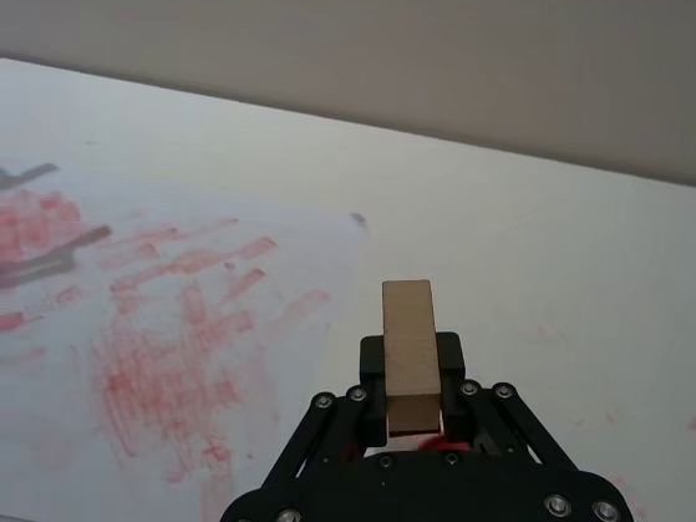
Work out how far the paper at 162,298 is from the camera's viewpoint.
11.2 inches
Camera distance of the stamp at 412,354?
6.3 inches
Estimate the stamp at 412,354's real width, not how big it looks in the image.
0.7 inches
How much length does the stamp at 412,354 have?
2.0 inches
